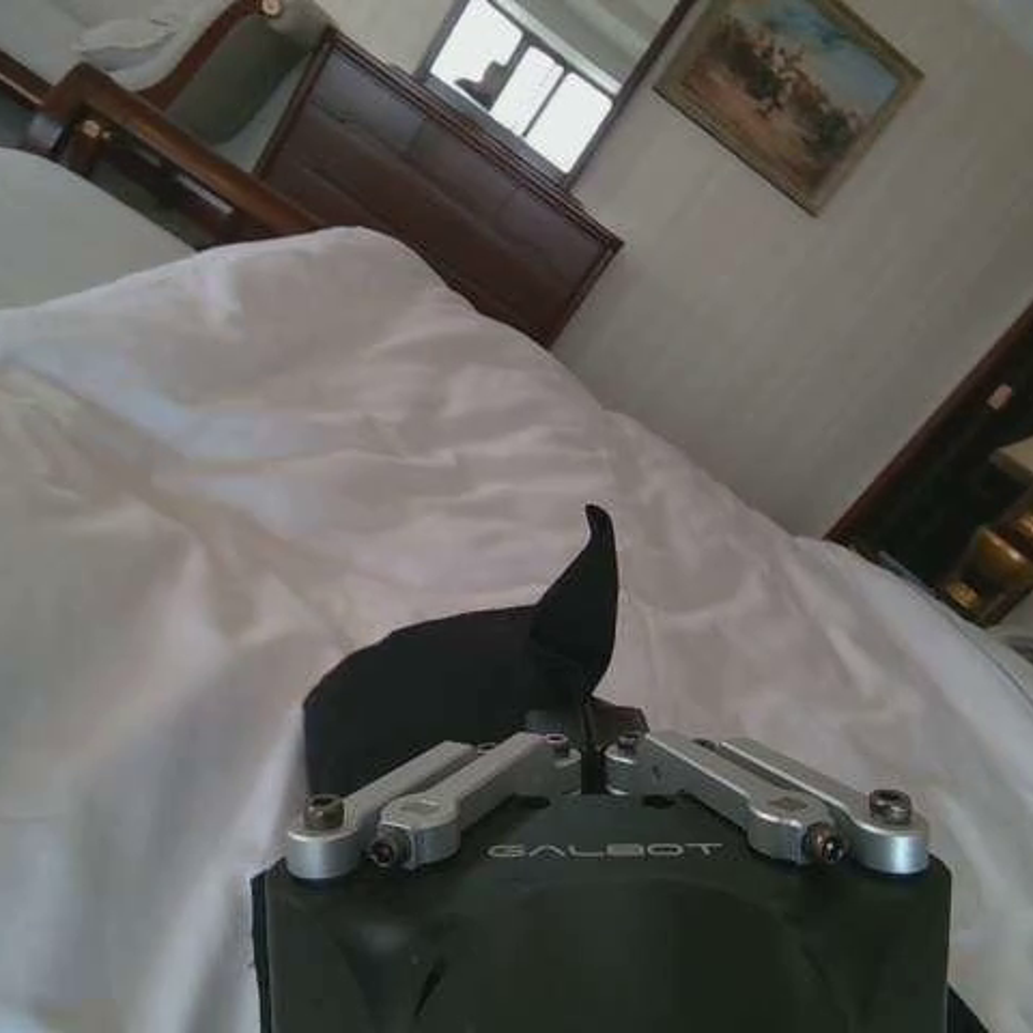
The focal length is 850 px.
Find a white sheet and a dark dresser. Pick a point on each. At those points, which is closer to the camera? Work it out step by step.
White sheet: at (164, 489), depth ≈ 46.0 cm
Dark dresser: at (369, 149), depth ≈ 275.5 cm
Comparison: 46.0 < 275.5
Answer: white sheet
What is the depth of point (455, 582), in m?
0.566
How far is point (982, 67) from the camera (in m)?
3.141
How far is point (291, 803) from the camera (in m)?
0.318
